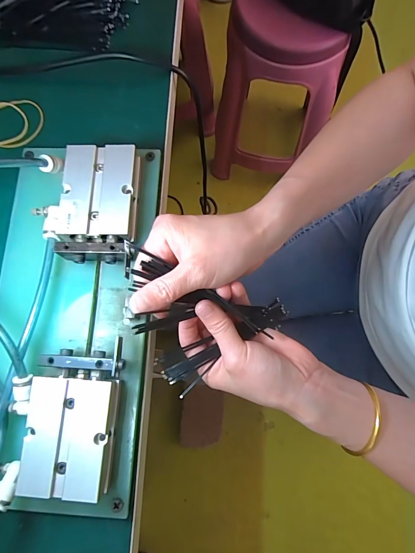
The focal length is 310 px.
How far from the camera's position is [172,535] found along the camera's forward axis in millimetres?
827

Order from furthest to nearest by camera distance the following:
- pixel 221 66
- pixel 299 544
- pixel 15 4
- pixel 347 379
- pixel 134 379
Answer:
pixel 221 66, pixel 299 544, pixel 15 4, pixel 347 379, pixel 134 379

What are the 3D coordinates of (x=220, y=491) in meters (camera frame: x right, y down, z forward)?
(0.038, 0.638, 0.853)

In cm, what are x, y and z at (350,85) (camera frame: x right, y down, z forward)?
(33.7, -44.3, 74.9)

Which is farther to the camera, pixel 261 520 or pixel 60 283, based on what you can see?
pixel 261 520

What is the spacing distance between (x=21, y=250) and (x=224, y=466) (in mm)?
886

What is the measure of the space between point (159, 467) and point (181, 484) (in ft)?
0.269

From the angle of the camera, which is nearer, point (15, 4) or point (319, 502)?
point (15, 4)

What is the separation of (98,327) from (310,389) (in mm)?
167

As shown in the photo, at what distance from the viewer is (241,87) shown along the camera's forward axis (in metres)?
0.879

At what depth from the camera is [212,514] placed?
842 millimetres

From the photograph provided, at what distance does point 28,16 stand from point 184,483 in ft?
3.321

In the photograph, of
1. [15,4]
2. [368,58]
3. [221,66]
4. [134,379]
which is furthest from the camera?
[221,66]

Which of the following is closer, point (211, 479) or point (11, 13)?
point (11, 13)

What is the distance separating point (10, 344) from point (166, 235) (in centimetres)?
12.9

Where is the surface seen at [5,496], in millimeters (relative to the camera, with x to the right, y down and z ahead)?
(-127, 140, 185)

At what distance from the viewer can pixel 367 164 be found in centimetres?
25.8

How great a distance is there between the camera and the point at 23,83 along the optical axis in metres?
0.312

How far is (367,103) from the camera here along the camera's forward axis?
264 millimetres

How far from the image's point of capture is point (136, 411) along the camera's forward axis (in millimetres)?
217

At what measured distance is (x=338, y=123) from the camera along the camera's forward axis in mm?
266

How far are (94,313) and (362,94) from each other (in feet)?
0.948

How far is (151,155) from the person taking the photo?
265 mm
